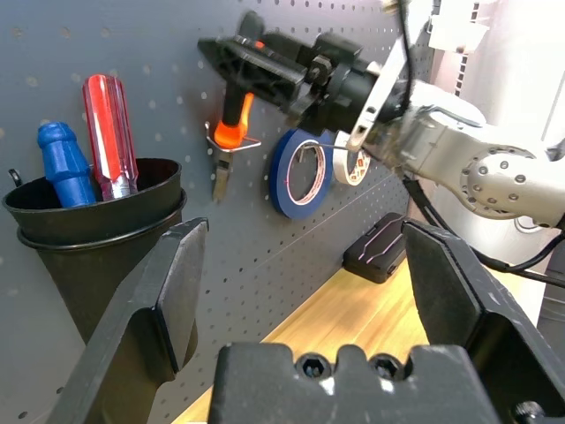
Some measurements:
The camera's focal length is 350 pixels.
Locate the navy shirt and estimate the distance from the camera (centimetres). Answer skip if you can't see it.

skip

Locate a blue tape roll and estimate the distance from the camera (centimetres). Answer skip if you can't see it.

(295, 173), 43cm

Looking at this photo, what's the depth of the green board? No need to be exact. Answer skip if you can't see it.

skip

